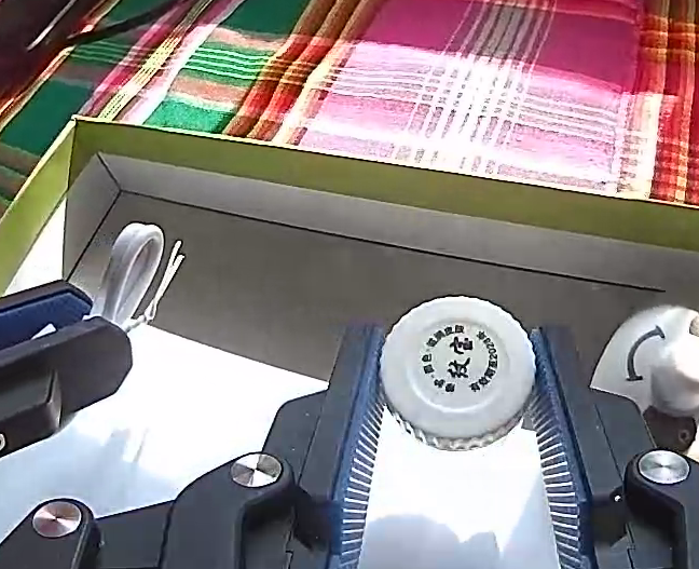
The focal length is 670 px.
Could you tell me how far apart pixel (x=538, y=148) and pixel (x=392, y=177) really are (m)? 0.058 m.
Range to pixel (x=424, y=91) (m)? 0.210 m.
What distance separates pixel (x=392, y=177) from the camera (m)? 0.156 m.
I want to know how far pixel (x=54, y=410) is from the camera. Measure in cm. 12.0 cm.
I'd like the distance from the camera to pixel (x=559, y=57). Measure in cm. 20.6 cm.
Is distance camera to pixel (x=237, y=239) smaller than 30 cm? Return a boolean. True
